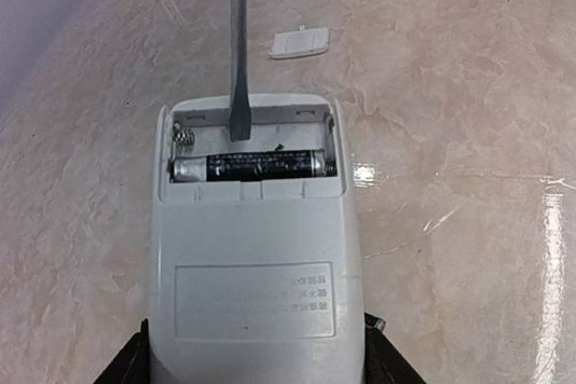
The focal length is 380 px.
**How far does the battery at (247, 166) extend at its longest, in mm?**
45 mm

